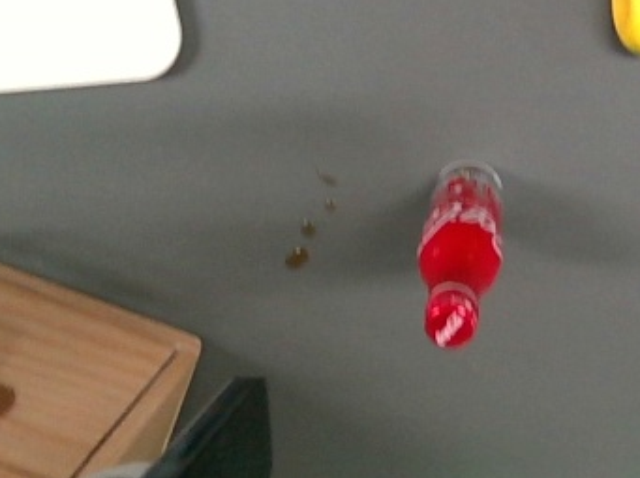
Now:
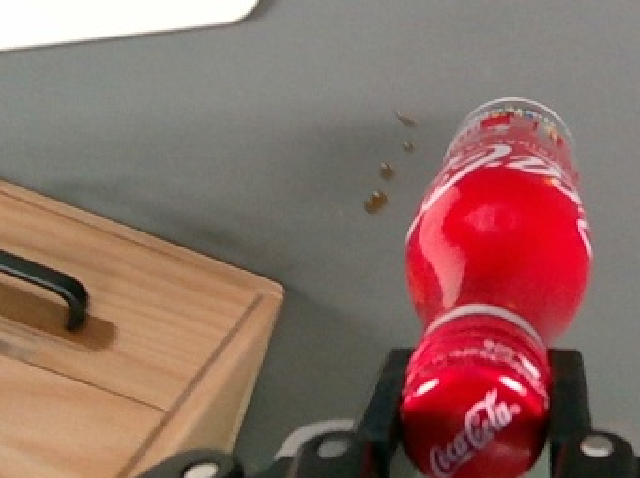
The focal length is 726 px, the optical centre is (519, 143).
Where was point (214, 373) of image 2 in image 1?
[118, 440]
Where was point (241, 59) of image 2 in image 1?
[159, 114]
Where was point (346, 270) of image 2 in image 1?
[266, 325]
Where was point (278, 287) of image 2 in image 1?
[196, 341]
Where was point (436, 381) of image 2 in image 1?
moved
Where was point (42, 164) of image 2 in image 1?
out of view
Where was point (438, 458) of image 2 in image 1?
moved
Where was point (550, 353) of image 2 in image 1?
on the gripper
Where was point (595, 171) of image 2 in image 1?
[516, 232]
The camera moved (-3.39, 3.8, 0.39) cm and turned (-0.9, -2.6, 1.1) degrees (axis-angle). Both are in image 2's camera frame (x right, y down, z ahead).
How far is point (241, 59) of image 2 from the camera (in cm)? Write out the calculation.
Match in image 1: (159, 114)
Lens distortion: small
Without the rotation = (159, 114) rotated by (0.9, 2.6, -1.1) degrees = (198, 110)
Shift in y = 110 - 59 = 51 px
Pixels from centre = 110 - 143 = -33 px
Depth = (focal length * move down - pixels from centre * move ahead) / shift = (726 * 3.8 - (-33) * 0.39) / 51 = (2758.8 - (-12.87)) / 51 = 2771.67 / 51 = 54.3 cm
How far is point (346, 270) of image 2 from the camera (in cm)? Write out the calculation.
Match in image 1: (266, 325)
Lens distortion: small
Without the rotation = (266, 325) rotated by (0.9, 2.6, -1.1) degrees = (307, 315)
Shift in y = 315 - 270 = 45 px
Pixels from centre = 315 - 143 = 172 px
Depth = (focal length * move down - pixels from centre * move ahead) / shift = (726 * 3.8 - 172 * 0.39) / 45 = (2758.8 - 67.08) / 45 = 2691.72 / 45 = 59.8 cm
